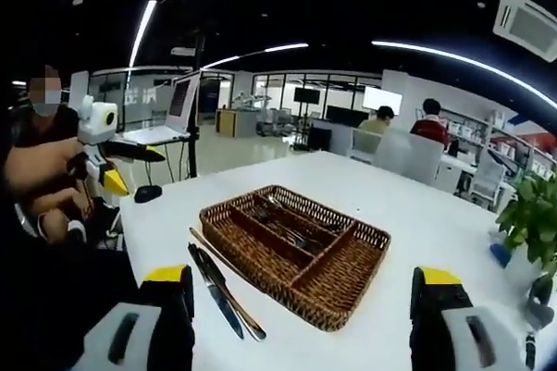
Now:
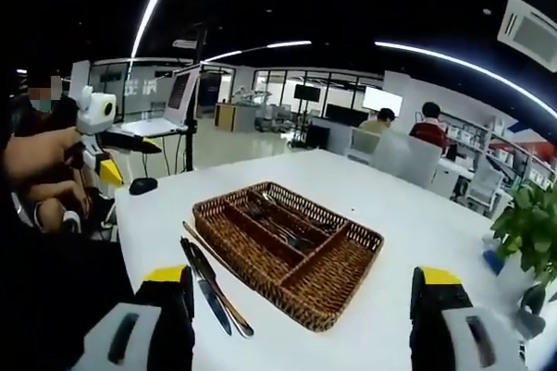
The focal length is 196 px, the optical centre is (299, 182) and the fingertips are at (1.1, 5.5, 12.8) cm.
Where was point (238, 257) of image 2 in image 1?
[247, 261]
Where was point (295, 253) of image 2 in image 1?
[304, 255]
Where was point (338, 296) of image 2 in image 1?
[348, 295]
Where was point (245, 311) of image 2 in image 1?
[257, 314]
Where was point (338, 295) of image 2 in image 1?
[348, 294]
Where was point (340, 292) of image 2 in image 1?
[351, 291]
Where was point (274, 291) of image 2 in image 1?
[285, 293]
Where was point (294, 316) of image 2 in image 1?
[306, 317]
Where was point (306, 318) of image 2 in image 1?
[318, 319]
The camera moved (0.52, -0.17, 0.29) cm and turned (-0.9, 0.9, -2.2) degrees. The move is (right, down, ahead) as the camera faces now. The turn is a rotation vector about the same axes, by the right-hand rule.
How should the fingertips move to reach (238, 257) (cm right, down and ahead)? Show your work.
Match in image 1: (247, 261)
Lens distortion: small
With the camera's turn undone = (247, 261) rotated by (0.9, -0.9, 2.2) degrees = (241, 256)
Shift in x = 241 - 238 = 3 px, too small to triangulate
Depth by eye ≈ 29.0 cm
Right of the camera ≈ -9.9 cm
Down from the camera ≈ 12.2 cm
Offset = (right, down, depth) - fingertips = (-9.9, 12.2, 29.0) - (1.1, 5.5, 12.8) = (-11.0, 6.7, 16.2) cm
Between the fingers? no
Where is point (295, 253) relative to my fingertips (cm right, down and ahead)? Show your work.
Match in image 1: (304, 255)
Lens distortion: small
With the camera's turn undone = (304, 255) rotated by (0.9, -0.9, 2.2) degrees = (298, 252)
Shift in x = 298 - 295 = 3 px, too small to triangulate
Depth by eye ≈ 32.5 cm
Right of the camera ≈ -0.6 cm
Down from the camera ≈ 12.5 cm
Offset = (right, down, depth) - fingertips = (-0.6, 12.5, 32.5) - (1.1, 5.5, 12.8) = (-1.7, 7.0, 19.7) cm
Between the fingers? no
